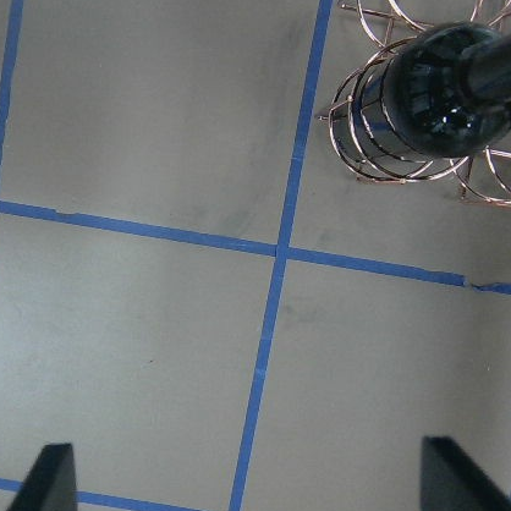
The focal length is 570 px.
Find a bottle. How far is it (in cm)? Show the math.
Location: (445, 97)
Edges: (465, 23), (482, 150)
Apparent size = sqrt((482 - 465)**2 + (150 - 23)**2) = 128 px
Real size ~ 6.6 cm
Depth = focal length * real size / apparent size = 570 * 6.6 / 128 = 29.4 cm
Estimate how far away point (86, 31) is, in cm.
45.3
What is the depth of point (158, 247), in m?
0.470
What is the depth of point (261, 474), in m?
0.487
